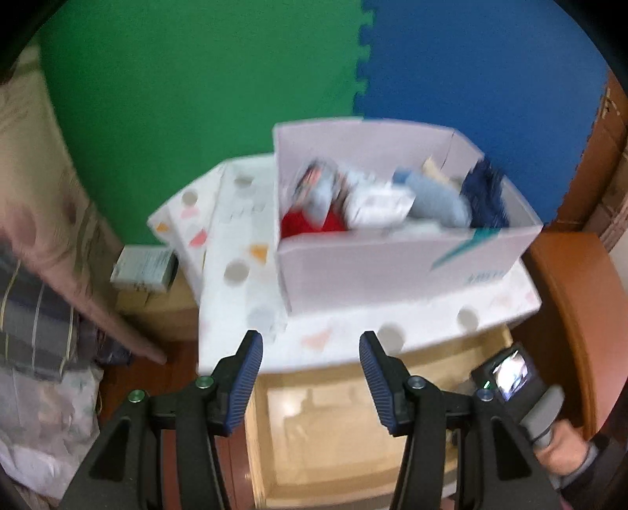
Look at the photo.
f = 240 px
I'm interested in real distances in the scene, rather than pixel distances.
- Determine the distance from point 454,391 to point 365,89. Tell me briefly.
- That's roughly 560mm.
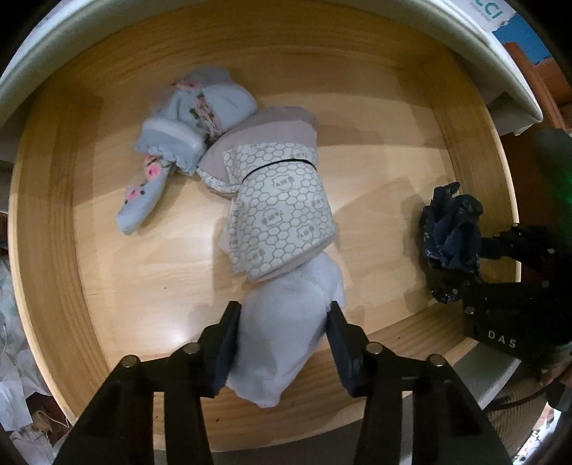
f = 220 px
- Determine the distance from point 167,333 to point 122,296. Tell me briefly.
- That's roughly 41mm.
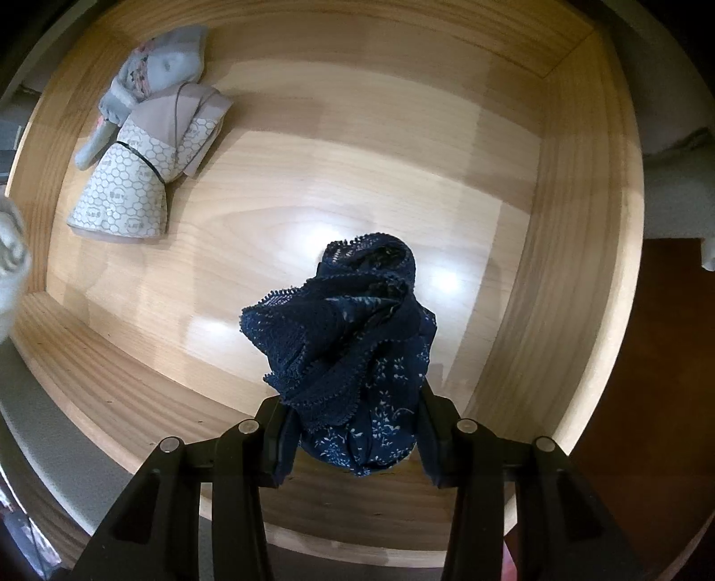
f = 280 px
- Determine the distance from point 481,130 to point 437,457. Tell me briefly.
- That's roughly 148mm.
